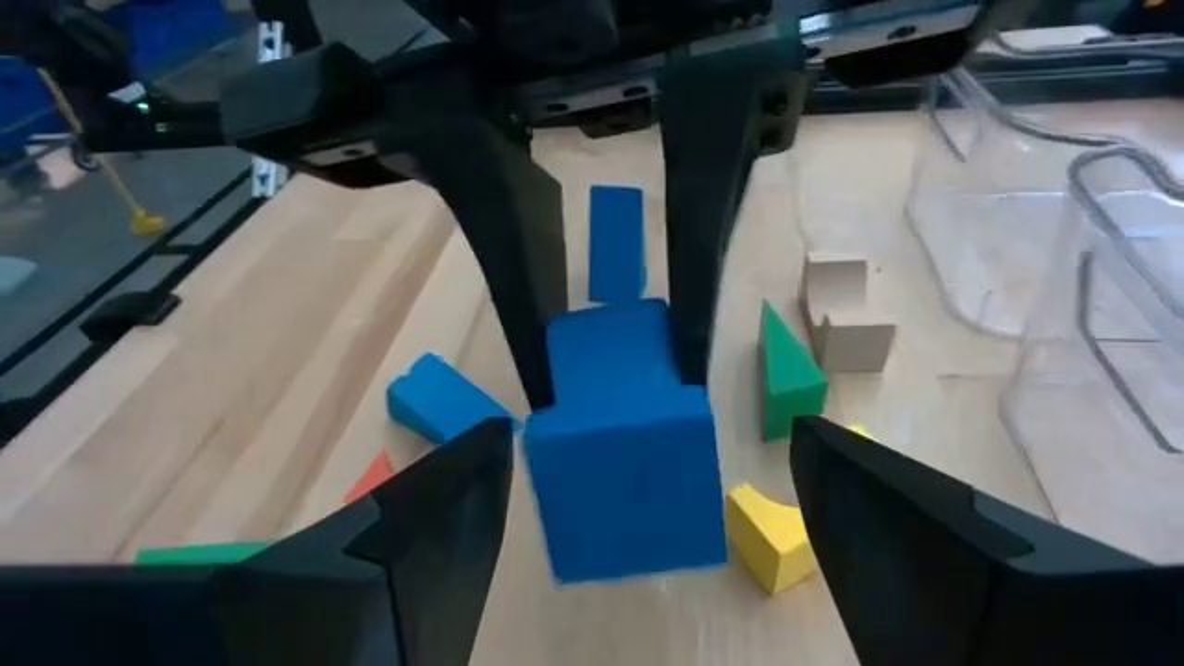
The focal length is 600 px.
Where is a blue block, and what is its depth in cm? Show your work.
Position in the image: (618, 209)
Edge pixels: (589, 244), (642, 244)
Span in pixels = 642 - 589 = 53 px
Physical span ~ 3.0 cm
Distance from the camera = focal length * physical span / span in pixels = 600 * 3.0 / 53 = 34.0 cm
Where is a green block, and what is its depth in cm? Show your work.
Position in the image: (796, 385)
Edge pixels: (763, 371), (820, 369)
Span in pixels = sqrt((820 - 763)**2 + (371 - 369)**2) = 57 px
Physical span ~ 2.3 cm
Distance from the camera = focal length * physical span / span in pixels = 600 * 2.3 / 57 = 24.2 cm
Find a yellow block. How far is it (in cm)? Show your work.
Position in the image: (763, 524)
Edge pixels: (744, 485), (793, 583)
Span in pixels = sqrt((793 - 744)**2 + (583 - 485)**2) = 110 px
Physical span ~ 3.6 cm
Distance from the camera = focal length * physical span / span in pixels = 600 * 3.6 / 110 = 19.6 cm
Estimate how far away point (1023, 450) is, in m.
0.24
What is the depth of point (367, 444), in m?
0.28
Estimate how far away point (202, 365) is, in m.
0.34
